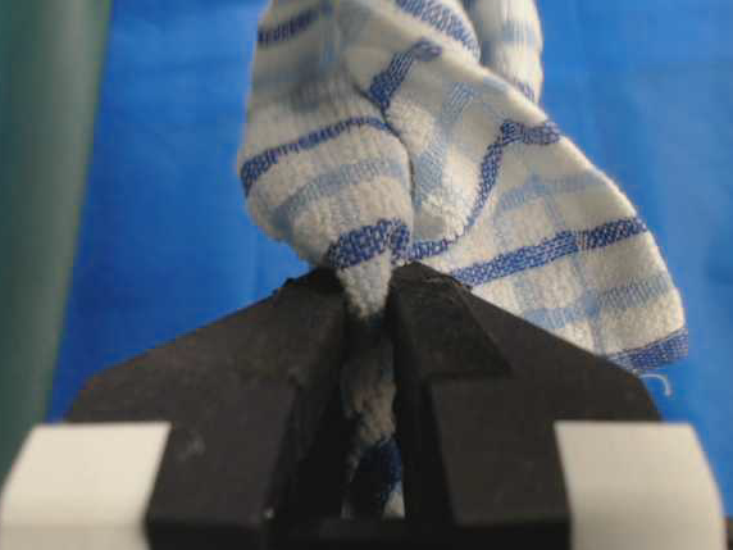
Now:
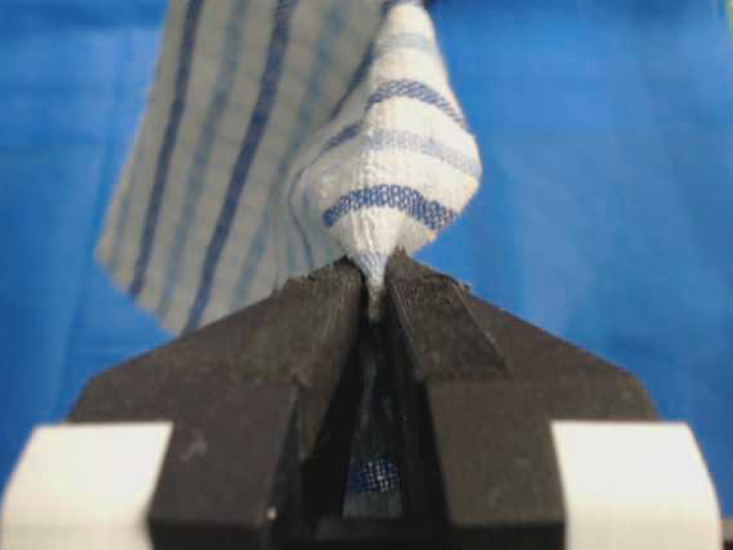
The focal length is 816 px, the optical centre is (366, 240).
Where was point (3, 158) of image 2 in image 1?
[173, 135]
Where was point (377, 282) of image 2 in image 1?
moved
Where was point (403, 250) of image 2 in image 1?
moved
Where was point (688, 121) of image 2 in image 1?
out of view
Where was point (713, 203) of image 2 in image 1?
out of view
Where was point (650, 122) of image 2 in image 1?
out of view
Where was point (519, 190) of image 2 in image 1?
[652, 124]
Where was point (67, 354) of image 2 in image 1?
hidden
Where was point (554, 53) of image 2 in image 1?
out of view
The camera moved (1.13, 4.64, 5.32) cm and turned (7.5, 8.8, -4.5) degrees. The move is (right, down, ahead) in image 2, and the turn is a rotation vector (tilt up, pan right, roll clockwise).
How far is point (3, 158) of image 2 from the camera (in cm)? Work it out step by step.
In image 1: (173, 135)
Lens distortion: small
Without the rotation = (173, 135) rotated by (-7.5, -8.8, 4.5) degrees = (42, 220)
Disparity in y = 220 - 158 = 62 px
Pixels from centre = 220 - 240 = -20 px
Depth = (focal length * move down - pixels from centre * move ahead) / disparity = (816 * 4.64 - (-20) * 5.32) / 62 = (3786.24 - (-106.4)) / 62 = 3892.64 / 62 = 62.8 cm
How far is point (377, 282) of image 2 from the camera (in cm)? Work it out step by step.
In image 1: it moved, so can't triangulate
Estimated depth ≈ 14.2 cm
